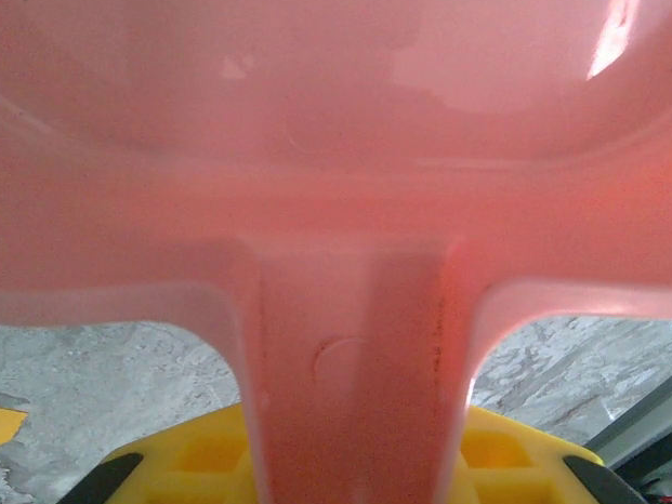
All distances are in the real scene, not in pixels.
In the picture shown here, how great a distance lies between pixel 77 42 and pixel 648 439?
0.303m

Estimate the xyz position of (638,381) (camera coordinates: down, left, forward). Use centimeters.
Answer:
(5.6, -13.2, 18.0)

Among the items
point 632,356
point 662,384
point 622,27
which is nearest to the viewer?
point 622,27

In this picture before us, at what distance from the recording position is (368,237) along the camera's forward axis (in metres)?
0.053

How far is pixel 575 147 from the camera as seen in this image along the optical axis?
7.8cm

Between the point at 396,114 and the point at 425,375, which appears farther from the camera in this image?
the point at 396,114

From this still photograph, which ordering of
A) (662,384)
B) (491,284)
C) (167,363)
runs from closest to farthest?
1. (491,284)
2. (167,363)
3. (662,384)

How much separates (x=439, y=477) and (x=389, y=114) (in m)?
0.058

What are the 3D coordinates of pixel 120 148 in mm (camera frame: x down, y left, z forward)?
(-18, 38, 74)

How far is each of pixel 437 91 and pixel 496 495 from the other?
6.5 centimetres

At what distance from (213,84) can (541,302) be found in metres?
0.061

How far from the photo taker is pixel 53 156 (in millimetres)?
71

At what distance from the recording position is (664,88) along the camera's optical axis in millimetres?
75

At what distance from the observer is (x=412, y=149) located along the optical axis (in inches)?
3.08

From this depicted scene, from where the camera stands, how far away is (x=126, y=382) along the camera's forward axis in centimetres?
14.0

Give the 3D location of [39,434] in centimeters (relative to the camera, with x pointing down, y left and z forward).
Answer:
(6.6, 10.8, 15.5)

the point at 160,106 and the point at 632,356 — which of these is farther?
the point at 632,356

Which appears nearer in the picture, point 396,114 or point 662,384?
point 396,114

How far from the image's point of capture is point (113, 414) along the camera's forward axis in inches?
6.00

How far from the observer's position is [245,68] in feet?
0.235

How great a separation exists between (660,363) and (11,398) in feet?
0.798

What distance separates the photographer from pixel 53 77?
2.76 inches

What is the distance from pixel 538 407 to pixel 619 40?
15.9 cm
